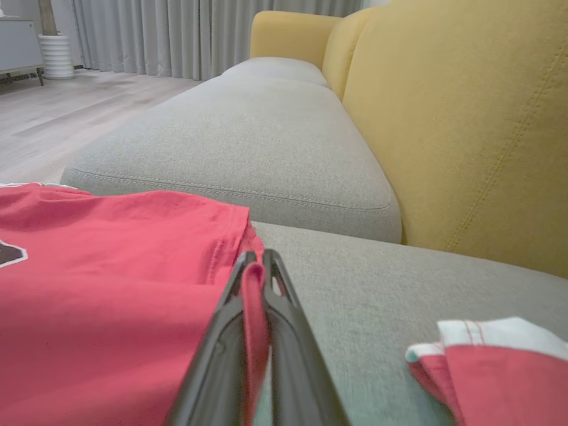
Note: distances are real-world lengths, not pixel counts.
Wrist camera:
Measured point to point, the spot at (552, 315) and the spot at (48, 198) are 41 cm apart.
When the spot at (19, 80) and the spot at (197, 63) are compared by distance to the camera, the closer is the spot at (19, 80).
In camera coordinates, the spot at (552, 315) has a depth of 24 cm.
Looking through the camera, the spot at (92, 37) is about 310 cm away.
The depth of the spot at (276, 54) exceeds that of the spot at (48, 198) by 217 cm.
